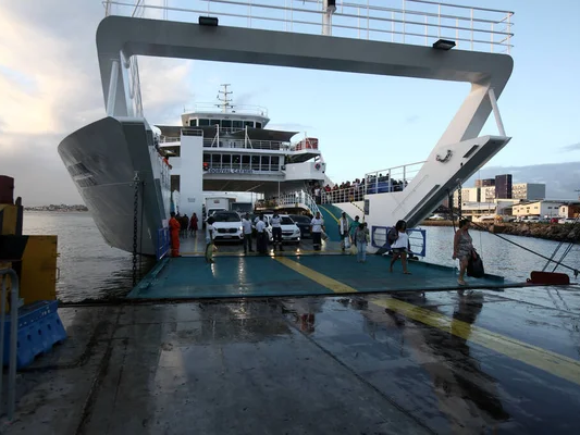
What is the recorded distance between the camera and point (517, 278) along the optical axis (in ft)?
56.8

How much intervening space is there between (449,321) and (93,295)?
354 inches

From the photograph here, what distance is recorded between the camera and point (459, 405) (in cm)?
338

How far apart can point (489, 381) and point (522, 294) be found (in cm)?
547

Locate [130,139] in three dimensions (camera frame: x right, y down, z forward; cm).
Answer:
(-384, -187, 962)

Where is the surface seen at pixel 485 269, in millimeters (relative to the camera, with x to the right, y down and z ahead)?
(9689, 2559, 20016)

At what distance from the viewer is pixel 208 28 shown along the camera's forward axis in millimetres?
10371

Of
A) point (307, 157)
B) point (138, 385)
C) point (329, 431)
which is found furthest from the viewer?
point (307, 157)

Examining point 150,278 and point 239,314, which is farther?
point 150,278

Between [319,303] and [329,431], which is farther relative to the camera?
[319,303]

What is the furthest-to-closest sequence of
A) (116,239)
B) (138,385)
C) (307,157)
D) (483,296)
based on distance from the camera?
(307,157) → (116,239) → (483,296) → (138,385)

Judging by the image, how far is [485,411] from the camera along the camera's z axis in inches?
129

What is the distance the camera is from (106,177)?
11.8 m

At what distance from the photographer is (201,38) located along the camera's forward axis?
10.4 meters

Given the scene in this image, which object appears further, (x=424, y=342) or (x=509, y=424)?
(x=424, y=342)

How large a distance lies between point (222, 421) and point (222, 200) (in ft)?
97.0

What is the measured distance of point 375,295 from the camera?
8.07 meters

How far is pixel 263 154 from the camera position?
2941 centimetres

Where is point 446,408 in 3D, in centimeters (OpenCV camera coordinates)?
(129, 157, 333)

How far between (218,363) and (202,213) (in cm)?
2479

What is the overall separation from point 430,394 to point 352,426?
0.96 metres

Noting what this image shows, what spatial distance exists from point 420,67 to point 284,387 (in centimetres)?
1062

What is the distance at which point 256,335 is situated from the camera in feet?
17.3
